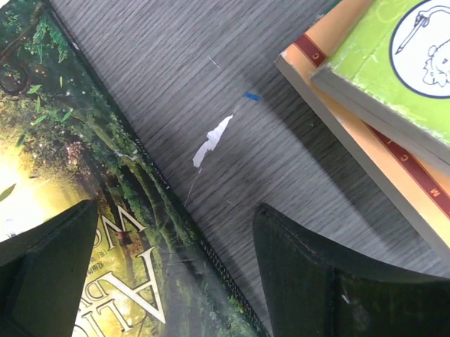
Question: How far across, left or right, is the book at 414,74 from the jaws in centimeters?
Answer: right by 5.8 cm

